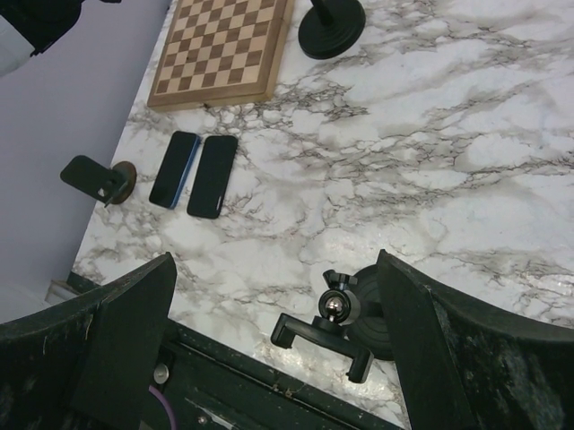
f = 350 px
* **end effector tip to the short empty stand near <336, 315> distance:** 14 cm
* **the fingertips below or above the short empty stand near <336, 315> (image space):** above
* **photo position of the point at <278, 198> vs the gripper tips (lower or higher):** higher
